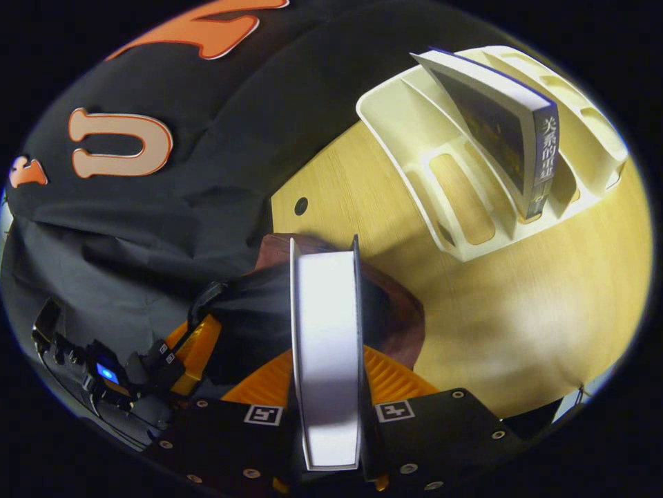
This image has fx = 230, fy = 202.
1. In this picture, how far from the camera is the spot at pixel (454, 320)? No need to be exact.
Roughly 290 mm.
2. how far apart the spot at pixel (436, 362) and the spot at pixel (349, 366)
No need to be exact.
approx 283 mm
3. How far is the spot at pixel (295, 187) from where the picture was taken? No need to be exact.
It's about 653 mm away.
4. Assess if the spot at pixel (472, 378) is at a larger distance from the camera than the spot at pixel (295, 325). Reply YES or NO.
YES
